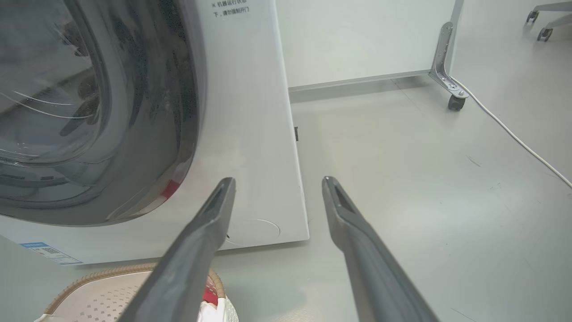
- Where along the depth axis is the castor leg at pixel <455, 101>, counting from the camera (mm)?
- 720 millimetres
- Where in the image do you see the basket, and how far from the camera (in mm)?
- <98, 290>, 347 millimetres
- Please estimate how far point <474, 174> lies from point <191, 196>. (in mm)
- 661 millimetres
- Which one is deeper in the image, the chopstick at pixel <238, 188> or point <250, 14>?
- I can't tell, because I don't see any chopstick.
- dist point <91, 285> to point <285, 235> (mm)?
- 335 millimetres
